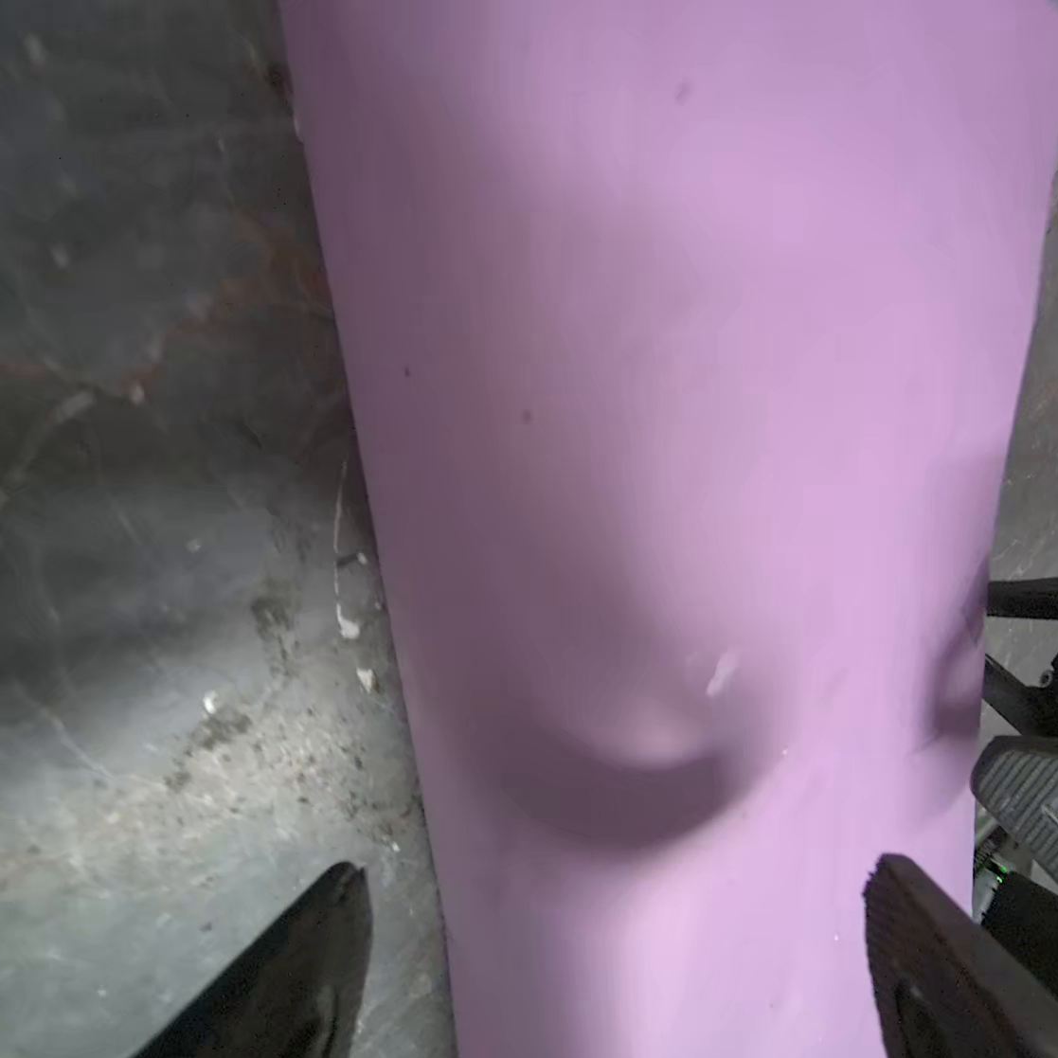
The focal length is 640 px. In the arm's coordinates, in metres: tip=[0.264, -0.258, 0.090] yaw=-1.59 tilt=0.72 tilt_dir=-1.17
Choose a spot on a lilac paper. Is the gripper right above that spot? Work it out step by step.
Lilac paper: pixel (681, 226)
Going straight down, the gripper lands at: (409, 711)
Offset right in the image ≈ 0.004 m
Offset up in the image ≈ 0.087 m
Image right, in the arm's axes = (cos(yaw), sin(yaw)) = (cos(-1.59), sin(-1.59)) = (-0.019, -1.000)
Image up, in the arm's axes = (-sin(yaw), cos(yaw)) = (1.000, -0.019)
Move = offset right · image right + offset up · image up = 0.004 · (-0.019, -1.000) + 0.087 · (1.000, -0.019) = (0.087, -0.006) m
Goal = tip + move = (0.264, -0.258) + (0.087, -0.006) = (0.351, -0.264) m
Distance to move = √(0.087² + (-0.006)²) = 0.087 m
Lined up (within 0.02 m)? 0.087 ≥ 0.02, so no
